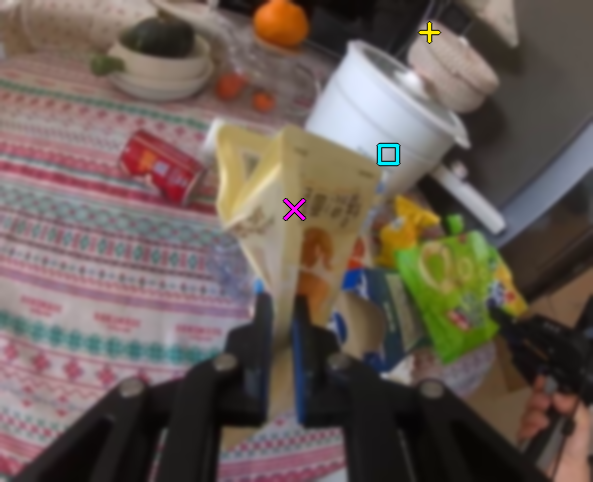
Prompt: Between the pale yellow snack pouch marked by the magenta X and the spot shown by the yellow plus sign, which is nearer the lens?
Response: The pale yellow snack pouch marked by the magenta X

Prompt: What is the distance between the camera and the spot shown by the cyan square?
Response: About 38.4 cm

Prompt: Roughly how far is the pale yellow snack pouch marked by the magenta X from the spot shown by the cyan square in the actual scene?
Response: About 33.2 cm

